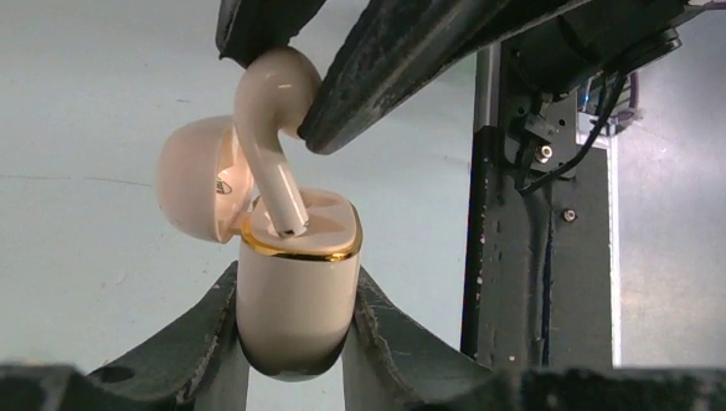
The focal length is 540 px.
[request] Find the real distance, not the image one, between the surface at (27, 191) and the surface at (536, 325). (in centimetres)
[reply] 37.7cm.
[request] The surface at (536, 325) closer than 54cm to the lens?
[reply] Yes.
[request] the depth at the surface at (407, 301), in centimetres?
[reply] 39.7cm.
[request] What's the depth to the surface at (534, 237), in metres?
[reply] 0.444m.
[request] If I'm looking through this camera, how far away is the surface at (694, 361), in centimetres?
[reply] 46.7cm.
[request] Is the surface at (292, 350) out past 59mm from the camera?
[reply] Yes.
